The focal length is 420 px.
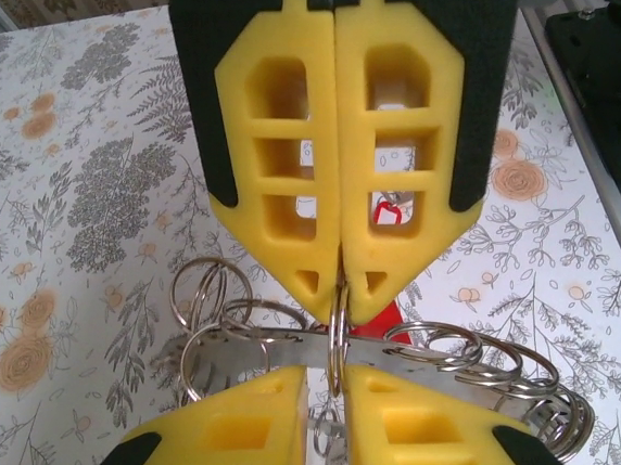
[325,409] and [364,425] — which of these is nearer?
[364,425]

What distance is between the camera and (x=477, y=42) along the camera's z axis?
0.06 m

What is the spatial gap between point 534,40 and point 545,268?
0.25 metres

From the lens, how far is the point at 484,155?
68mm

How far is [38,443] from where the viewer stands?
0.932 feet

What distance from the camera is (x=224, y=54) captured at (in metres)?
0.07

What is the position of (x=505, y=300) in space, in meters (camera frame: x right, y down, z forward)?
(0.129, 0.045, 0.276)

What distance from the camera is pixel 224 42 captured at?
66 mm

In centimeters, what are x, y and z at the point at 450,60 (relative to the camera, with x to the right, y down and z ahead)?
(2.1, -2.6, 6.2)

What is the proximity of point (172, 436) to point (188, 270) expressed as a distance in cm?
28.2

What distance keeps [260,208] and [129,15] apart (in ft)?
2.04

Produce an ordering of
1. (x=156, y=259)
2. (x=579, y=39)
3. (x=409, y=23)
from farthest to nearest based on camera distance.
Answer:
(x=579, y=39), (x=156, y=259), (x=409, y=23)

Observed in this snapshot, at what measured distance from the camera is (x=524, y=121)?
0.35 meters

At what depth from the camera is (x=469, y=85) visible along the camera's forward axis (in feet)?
0.21

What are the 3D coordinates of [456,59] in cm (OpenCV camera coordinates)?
(2.2, -2.6, 6.2)

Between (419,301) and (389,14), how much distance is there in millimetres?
248

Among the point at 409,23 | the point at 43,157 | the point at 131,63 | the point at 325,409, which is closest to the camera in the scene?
the point at 409,23

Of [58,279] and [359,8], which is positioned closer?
[359,8]

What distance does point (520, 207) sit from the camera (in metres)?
0.31

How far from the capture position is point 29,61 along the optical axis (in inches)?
21.97

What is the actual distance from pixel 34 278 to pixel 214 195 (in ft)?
1.17

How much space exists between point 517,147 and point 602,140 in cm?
6.1

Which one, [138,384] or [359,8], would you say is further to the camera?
[138,384]
